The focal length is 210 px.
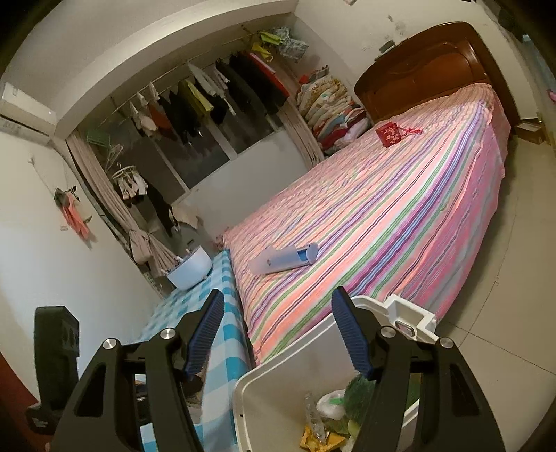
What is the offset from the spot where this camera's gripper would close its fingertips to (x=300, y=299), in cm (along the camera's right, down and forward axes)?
(3.6, 6.8, 21.4)

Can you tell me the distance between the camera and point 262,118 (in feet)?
9.05

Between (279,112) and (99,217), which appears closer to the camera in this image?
(99,217)

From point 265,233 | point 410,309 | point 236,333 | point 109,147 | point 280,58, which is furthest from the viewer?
point 280,58

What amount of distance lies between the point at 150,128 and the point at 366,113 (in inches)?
99.85

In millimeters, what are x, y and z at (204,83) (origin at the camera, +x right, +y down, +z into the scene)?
(-734, -1540, 1655)

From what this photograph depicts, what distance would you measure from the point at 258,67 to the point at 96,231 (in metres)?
2.43

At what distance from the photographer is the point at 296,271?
422mm

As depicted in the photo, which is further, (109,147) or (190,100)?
(190,100)

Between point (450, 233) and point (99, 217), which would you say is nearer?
point (450, 233)

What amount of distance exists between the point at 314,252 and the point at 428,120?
41.20 inches

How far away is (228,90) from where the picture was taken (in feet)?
6.91

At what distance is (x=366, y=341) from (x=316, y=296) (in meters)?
0.27

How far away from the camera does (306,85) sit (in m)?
2.15

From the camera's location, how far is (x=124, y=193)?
1604mm

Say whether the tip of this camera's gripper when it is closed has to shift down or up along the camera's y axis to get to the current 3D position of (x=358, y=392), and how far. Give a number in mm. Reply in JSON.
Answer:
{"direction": "down", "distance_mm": 131}

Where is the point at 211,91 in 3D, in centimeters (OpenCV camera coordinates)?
(-66.2, -143.7, 169.5)

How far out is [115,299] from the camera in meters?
1.02

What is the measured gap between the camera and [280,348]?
12.04 inches

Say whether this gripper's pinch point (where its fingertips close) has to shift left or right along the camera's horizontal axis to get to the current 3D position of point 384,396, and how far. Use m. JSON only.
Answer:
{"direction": "right", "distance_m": 0.030}

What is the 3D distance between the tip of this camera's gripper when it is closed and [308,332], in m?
0.15

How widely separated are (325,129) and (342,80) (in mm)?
748

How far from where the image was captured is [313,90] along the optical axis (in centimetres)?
211.1

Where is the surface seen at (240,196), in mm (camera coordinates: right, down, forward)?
(-497, -541, 2806)

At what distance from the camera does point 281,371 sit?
0.786 ft

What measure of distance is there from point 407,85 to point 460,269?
1.87 metres

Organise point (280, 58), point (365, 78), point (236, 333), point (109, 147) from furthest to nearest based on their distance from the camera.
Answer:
point (280, 58) → point (365, 78) → point (109, 147) → point (236, 333)
